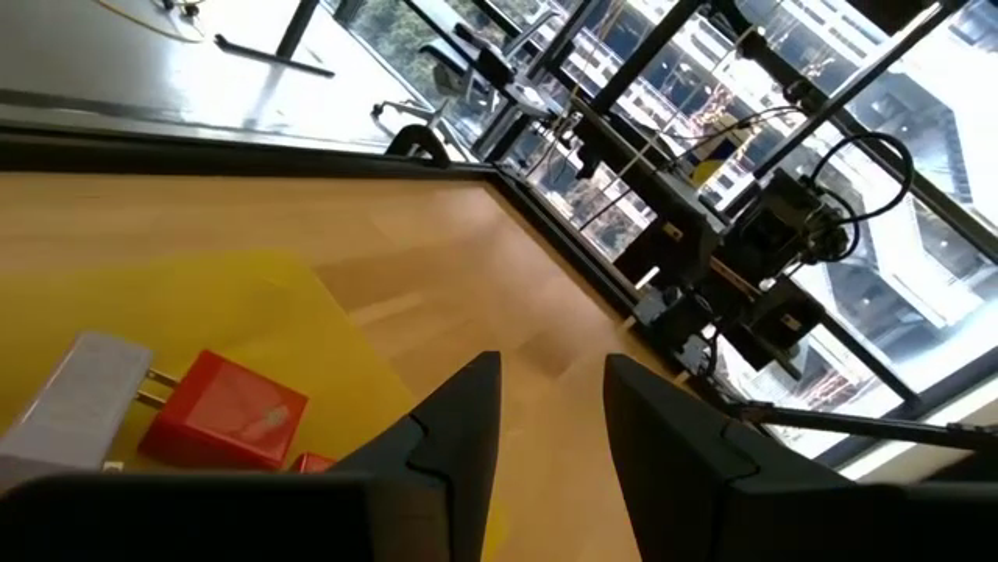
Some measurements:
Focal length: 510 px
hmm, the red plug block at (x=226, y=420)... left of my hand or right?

I'm going with left.

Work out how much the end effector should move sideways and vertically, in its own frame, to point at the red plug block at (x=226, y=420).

The gripper should go 13.4 cm to the left and 7.8 cm down.

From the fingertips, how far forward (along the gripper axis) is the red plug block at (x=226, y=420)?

It's 9.3 cm.

